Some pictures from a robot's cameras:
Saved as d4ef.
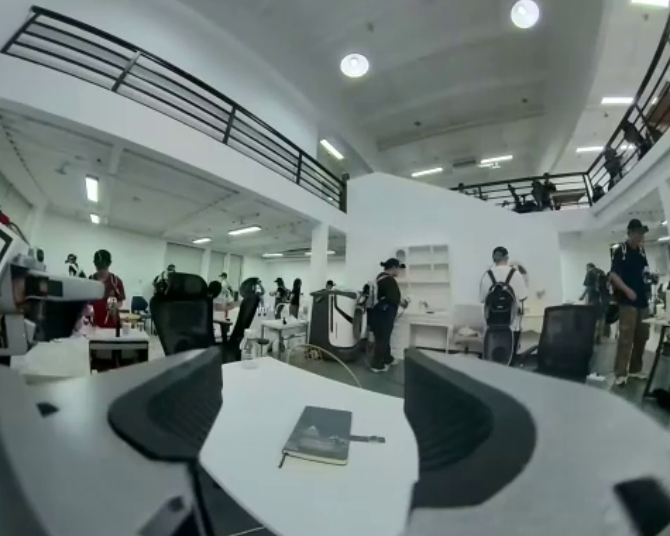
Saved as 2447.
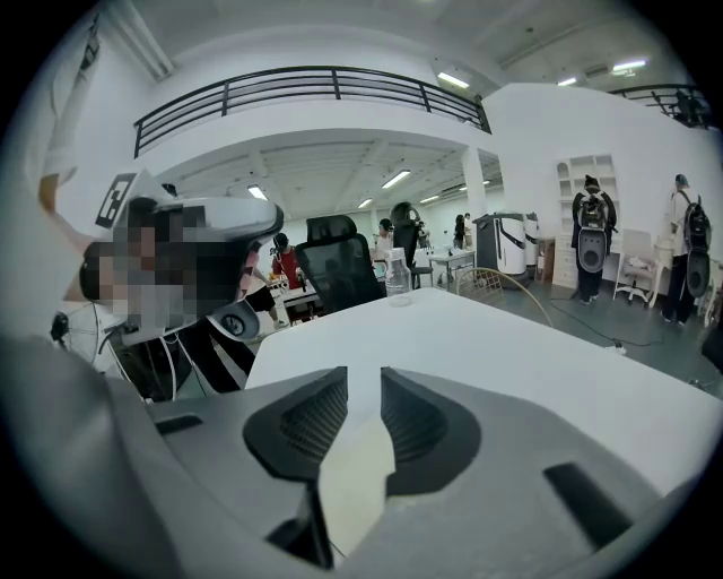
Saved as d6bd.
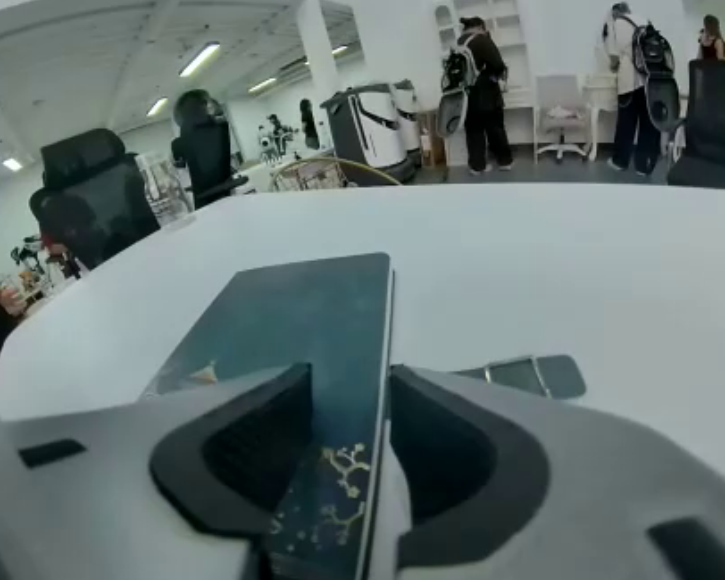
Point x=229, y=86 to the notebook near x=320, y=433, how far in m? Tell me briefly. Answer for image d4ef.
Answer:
Close to 4.17 m.
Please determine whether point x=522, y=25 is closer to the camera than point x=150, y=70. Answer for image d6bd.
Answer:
Yes.
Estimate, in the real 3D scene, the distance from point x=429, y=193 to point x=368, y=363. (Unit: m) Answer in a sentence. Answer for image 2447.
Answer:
That's roughly 5.87 m.
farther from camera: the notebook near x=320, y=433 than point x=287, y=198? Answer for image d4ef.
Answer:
No.
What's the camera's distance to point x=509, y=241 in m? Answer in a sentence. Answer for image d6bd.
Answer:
The depth is 0.19 m.
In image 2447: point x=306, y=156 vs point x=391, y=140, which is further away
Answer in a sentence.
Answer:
Point x=306, y=156 is further.
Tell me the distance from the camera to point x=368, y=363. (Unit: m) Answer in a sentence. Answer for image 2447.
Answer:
Its depth is about 0.29 m.
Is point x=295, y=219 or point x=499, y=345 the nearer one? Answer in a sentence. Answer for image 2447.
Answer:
The nearer one is point x=499, y=345.
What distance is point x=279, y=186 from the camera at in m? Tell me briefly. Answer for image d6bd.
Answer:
2.92 m.
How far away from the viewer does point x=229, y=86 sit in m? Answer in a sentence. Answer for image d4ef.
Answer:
It's about 2.41 m away.
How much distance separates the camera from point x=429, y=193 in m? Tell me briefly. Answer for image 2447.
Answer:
About 4.86 m from the camera.
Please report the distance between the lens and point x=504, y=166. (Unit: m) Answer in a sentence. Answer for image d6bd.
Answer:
Point x=504, y=166 sits about 2.39 m away.
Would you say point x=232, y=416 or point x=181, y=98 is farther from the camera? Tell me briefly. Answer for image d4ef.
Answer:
Point x=181, y=98, I'd say.
